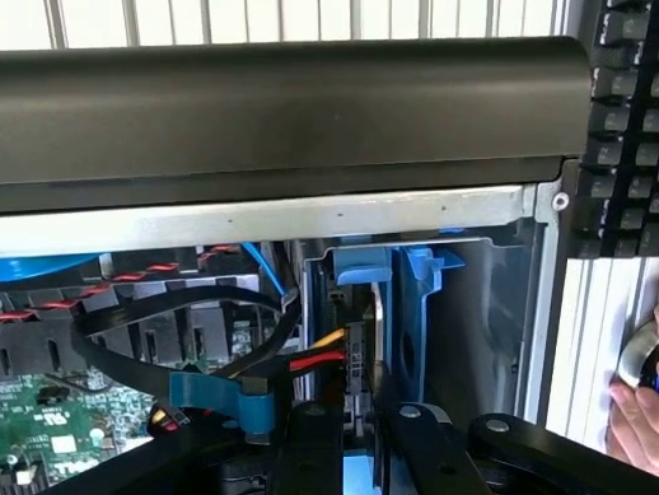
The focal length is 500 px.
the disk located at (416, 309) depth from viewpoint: 19.1 centimeters
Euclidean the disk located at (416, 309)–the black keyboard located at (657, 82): 20.2 centimeters
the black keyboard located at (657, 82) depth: 27.4 centimeters
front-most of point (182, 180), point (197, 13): point (182, 180)
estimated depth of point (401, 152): 12.7 centimeters
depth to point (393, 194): 13.2 centimeters
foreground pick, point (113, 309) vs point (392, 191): point (392, 191)
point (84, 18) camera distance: 25.7 centimeters
